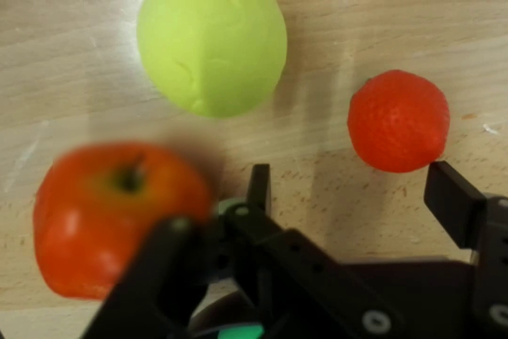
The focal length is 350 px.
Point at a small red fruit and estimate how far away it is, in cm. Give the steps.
Pixel: (399, 122)
Opposite edges: (348, 112), (448, 132)
Span in the image = sqrt((448 - 348)^2 + (132 - 112)^2) = 102 px
True span: about 4.1 cm
Depth = focal length * true span / span in the image = 350 * 4.1 / 102 = 14.1 cm
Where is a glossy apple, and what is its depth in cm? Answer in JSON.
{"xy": [118, 221], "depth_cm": 13.9}
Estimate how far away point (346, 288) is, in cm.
7.4
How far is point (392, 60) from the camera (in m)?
0.17
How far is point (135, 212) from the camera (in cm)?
14.3
